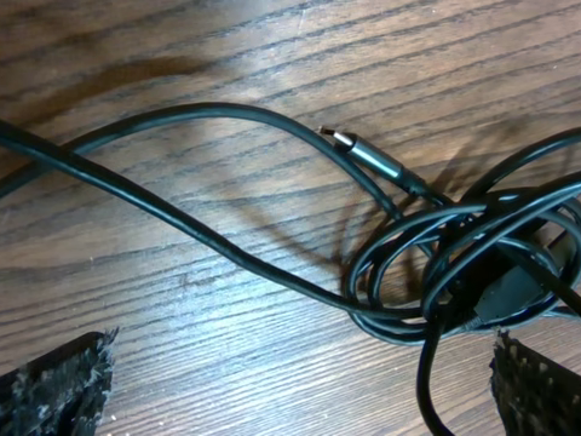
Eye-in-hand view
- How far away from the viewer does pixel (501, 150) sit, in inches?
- ~6.0 inches
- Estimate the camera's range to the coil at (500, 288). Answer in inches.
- ~6.1 inches
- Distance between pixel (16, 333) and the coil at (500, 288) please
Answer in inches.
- ~7.0 inches
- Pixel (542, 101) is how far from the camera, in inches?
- ~5.7 inches
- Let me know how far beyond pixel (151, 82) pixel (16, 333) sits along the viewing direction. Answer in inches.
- ~0.9 inches
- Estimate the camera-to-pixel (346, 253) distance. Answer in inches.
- ~6.1 inches
